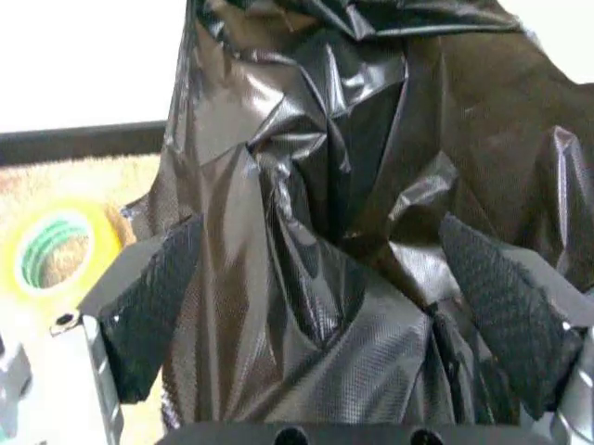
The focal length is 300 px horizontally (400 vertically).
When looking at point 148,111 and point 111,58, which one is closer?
point 111,58

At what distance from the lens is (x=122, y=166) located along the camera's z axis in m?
0.463

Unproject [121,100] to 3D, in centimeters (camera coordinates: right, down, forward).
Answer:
(-23.8, -12.6, 40.6)

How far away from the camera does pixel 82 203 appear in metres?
0.396

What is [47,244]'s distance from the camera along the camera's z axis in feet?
1.289

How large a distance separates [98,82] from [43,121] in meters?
0.105

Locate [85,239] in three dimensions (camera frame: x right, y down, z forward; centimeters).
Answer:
(-28.9, 1.7, 41.0)

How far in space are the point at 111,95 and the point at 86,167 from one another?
0.376 feet

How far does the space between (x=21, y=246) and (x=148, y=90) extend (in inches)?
8.32

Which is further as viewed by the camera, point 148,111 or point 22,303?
point 148,111

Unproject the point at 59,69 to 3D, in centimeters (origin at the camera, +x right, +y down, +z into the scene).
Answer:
(-28.7, -14.0, 36.1)

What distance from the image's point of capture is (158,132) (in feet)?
1.473

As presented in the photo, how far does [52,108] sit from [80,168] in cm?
7.9

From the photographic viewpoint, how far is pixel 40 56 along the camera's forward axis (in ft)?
1.133

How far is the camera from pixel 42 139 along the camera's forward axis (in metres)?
0.425

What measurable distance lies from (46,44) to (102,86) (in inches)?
2.41

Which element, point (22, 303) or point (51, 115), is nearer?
point (22, 303)

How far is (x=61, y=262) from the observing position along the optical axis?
1.307 ft

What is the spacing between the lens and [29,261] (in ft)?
1.214

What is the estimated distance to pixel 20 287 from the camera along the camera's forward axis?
0.344 metres

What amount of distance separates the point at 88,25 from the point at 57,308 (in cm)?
24.6
